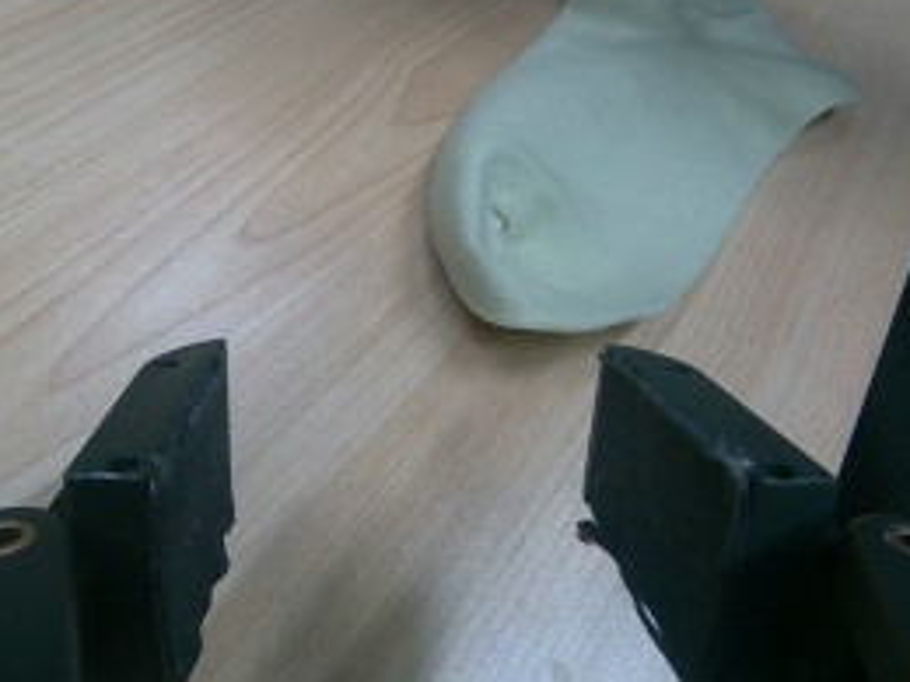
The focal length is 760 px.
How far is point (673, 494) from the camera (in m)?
0.080
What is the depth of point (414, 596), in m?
0.125
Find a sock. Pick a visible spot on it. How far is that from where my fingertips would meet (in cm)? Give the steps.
Where the fingertips would meet: pixel (408, 428), depth ≈ 11.4 cm
Sock: pixel (607, 152), depth ≈ 19.7 cm
Forward = object depth − fingertip depth = 19.7 − 11.4 = 8.3 cm
Right of the fingertips ≈ 5.9 cm
Down from the fingertips ≈ -6.6 cm
Straight-line distance = √(forward² + right² + down²) = √(8.3² + 5.9² + (-6.6)²) = 12.1 cm
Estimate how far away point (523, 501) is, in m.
0.139
